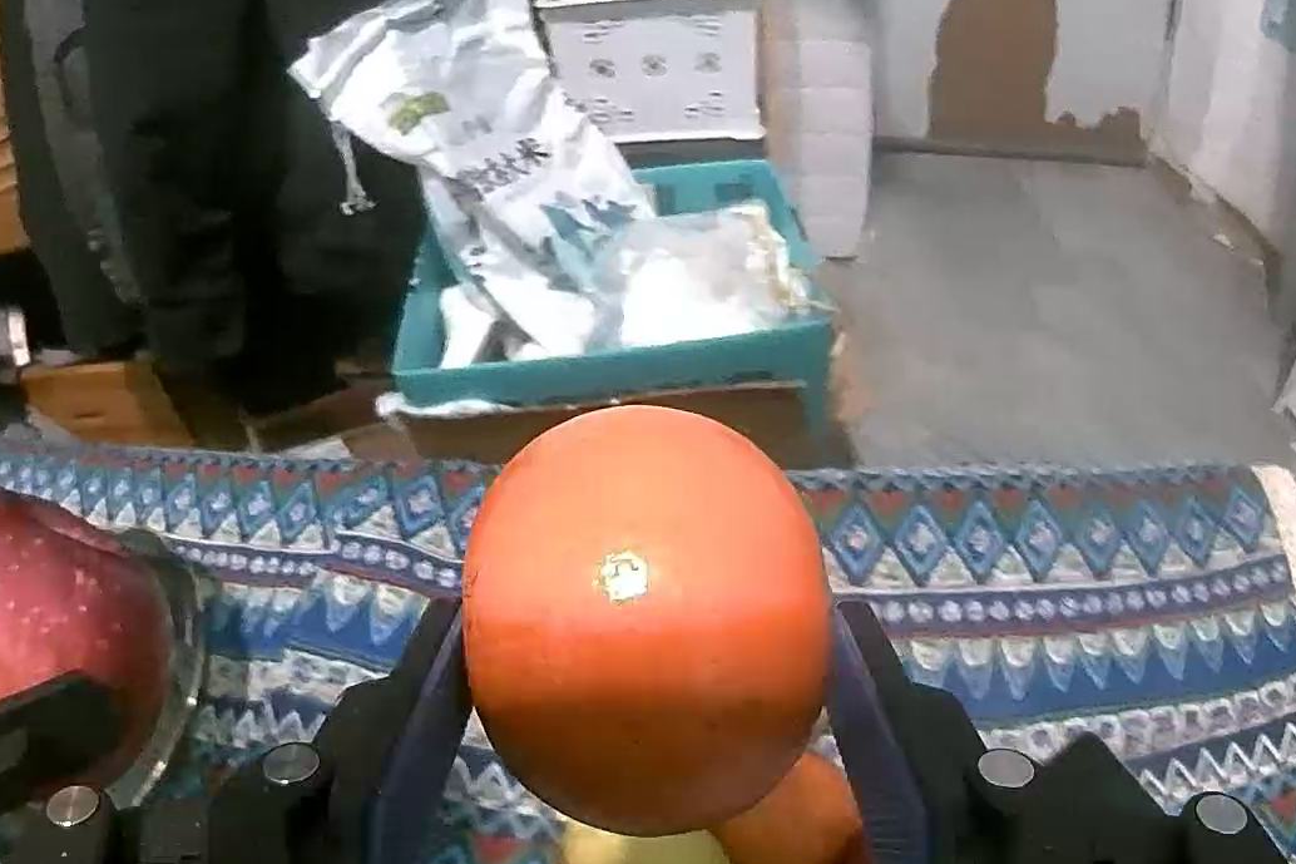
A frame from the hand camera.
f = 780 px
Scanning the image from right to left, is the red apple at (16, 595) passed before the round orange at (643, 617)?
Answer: no
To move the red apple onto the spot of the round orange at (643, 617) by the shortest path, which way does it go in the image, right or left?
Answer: right
